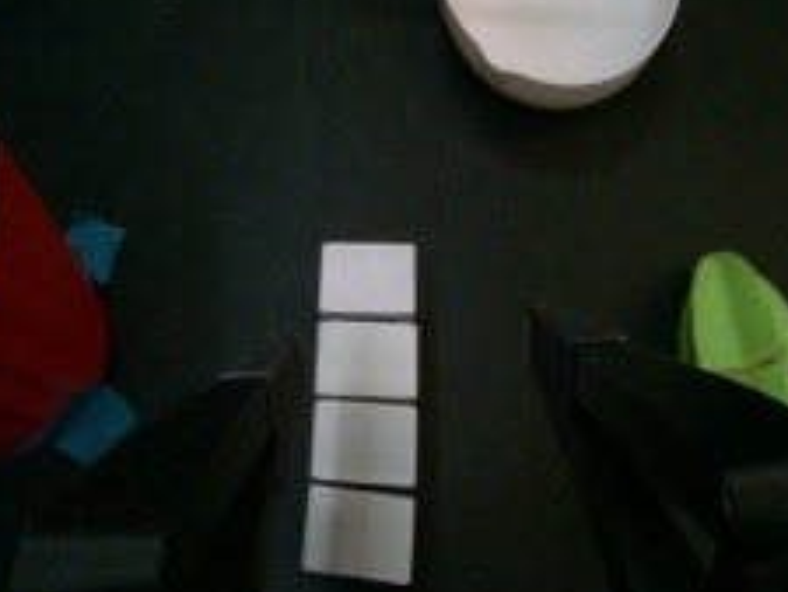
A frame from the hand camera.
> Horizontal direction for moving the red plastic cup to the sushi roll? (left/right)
right
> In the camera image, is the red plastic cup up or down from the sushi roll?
up
